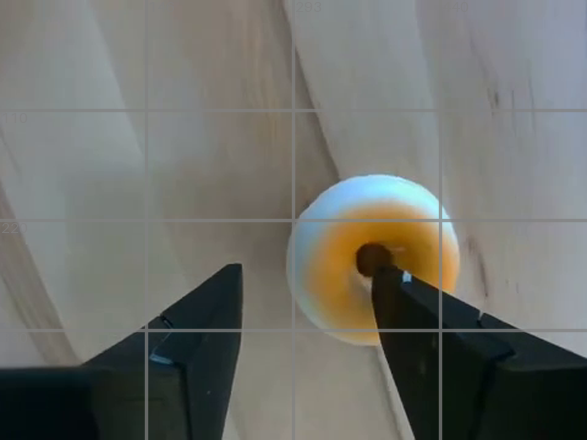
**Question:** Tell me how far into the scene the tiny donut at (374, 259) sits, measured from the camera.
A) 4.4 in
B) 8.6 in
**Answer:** A) 4.4 in

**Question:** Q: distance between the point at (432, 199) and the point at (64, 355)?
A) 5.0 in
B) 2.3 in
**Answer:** A) 5.0 in

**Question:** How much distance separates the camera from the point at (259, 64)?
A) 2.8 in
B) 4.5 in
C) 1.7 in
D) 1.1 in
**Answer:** B) 4.5 in

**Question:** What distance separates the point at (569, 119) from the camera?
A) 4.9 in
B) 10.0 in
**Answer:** A) 4.9 in

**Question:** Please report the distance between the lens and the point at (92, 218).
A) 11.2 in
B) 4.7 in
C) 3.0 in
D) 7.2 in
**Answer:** B) 4.7 in

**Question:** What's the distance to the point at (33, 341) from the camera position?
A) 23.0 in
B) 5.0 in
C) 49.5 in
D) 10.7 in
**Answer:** B) 5.0 in

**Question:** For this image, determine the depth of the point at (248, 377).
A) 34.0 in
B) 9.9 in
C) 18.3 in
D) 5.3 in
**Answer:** D) 5.3 in

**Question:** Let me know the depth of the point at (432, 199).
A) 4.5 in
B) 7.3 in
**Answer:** A) 4.5 in

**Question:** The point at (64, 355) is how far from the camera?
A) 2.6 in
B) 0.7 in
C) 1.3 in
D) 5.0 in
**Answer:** D) 5.0 in

